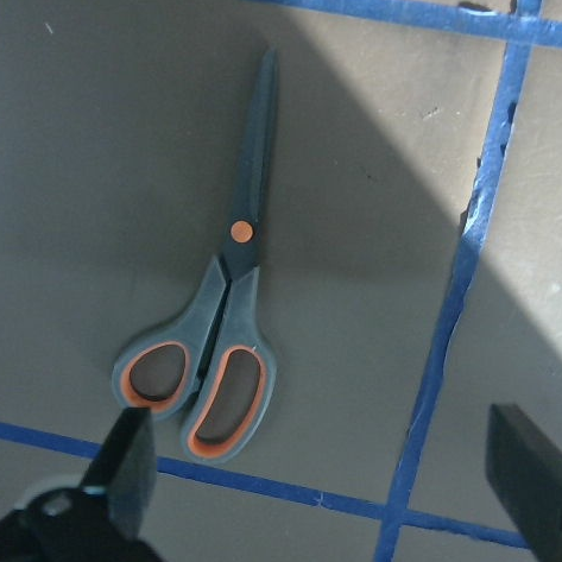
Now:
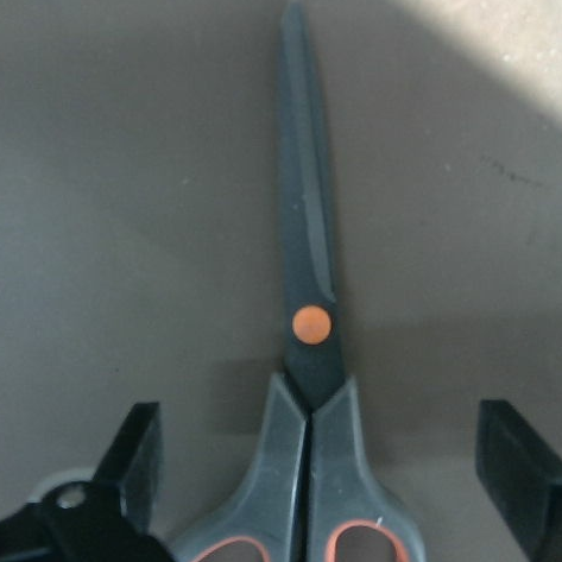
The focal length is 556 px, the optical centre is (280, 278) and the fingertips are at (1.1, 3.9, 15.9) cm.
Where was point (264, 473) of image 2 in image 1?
[197, 309]
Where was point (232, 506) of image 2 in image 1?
[174, 324]
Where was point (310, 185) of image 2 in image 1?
[258, 153]
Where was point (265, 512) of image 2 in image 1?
[192, 331]
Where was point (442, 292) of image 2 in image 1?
[318, 230]
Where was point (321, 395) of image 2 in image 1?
[238, 272]
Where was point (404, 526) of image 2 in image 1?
[267, 355]
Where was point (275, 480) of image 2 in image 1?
[202, 314]
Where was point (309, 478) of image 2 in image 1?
[222, 317]
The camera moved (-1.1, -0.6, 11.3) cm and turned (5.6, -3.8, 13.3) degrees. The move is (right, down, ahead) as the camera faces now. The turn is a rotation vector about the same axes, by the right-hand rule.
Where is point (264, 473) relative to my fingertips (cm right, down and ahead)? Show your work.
Same point in image 1: (197, 309)
Lens distortion: small
Corrected for the turn = (197, 309) rotated by (-5.6, 3.8, -13.3) degrees = (249, 377)
Parallax in y = 377 - 473 = -96 px
Pixels from centre = 377 - 278 = 99 px
Depth = (focal length * move down - pixels from centre * move ahead) / parallax = (556 * (-0.6) - 99 * 11.3) / (-96) = (-333.6 - 1118.7) / (-96) = -1452.3 / (-96) = 15.1 cm
Right of the camera = (x - centre x) * depth / focal length = (264 - 280) * 15.1 / 556 = -0.4 cm
Down from the camera = (y - centre y) * depth / focal length = (473 - 278) * 15.1 / 556 = 5.3 cm
Offset = (right, down, depth) - fingertips = (-0.4, 5.3, 15.1) - (1.1, 3.9, 15.9) = (-1.5, 1.4, -0.8) cm
Between the fingers? maybe
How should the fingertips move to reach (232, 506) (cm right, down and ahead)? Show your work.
Same point in image 1: (174, 324)
Lens distortion: small
Corrected for the turn = (174, 324) rotated by (-5.6, 3.8, -13.3) degrees = (230, 397)
Parallax in y = 397 - 506 = -109 px
Pixels from centre = 397 - 278 = 119 px
Depth = (focal length * move down - pixels from centre * move ahead) / parallax = (556 * (-0.6) - 119 * 11.3) / (-109) = (-333.6 - 1344.7) / (-109) = -1678.3 / (-109) = 15.4 cm
Right of the camera = (x - centre x) * depth / focal length = (232 - 280) * 15.4 / 556 = -1.3 cm
Down from the camera = (y - centre y) * depth / focal length = (506 - 278) * 15.4 / 556 = 6.3 cm
Offset = (right, down, depth) - fingertips = (-1.3, 6.3, 15.4) - (1.1, 3.9, 15.9) = (-2.4, 2.4, -0.5) cm
Between the fingers? no
